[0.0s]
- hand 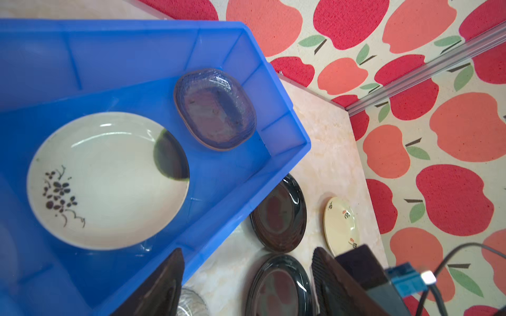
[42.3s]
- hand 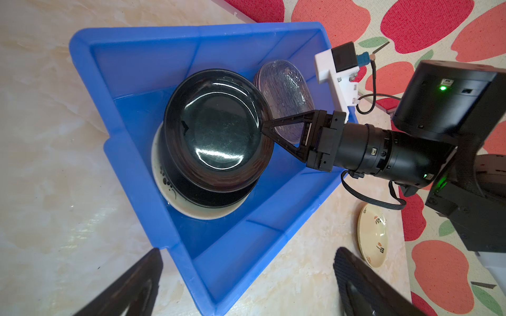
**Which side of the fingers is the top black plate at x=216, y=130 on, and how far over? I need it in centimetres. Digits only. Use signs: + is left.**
4.0

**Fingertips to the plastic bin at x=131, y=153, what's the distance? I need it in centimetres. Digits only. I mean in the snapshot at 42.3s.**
11.3

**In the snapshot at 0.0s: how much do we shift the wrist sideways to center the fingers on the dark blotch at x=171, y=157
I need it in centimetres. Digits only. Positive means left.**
11.0

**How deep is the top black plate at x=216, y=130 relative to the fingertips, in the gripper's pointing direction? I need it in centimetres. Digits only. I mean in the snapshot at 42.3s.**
15.8

